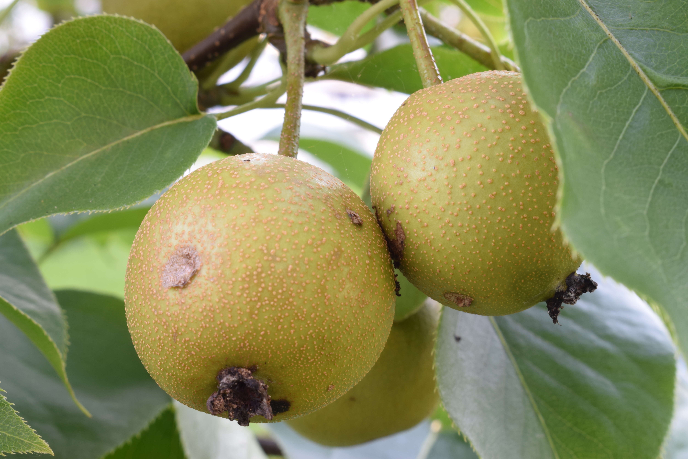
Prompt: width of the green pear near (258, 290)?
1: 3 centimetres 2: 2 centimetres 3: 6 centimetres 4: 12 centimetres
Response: 3: 6 centimetres

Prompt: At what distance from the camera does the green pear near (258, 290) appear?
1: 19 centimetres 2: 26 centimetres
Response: 1: 19 centimetres

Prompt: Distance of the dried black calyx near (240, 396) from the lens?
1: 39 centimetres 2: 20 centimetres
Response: 2: 20 centimetres

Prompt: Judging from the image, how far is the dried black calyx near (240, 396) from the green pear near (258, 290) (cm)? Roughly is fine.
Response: 3 centimetres

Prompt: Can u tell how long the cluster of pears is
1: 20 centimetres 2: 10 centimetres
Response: 2: 10 centimetres

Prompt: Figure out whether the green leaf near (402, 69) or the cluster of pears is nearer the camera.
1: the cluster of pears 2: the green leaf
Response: 1: the cluster of pears

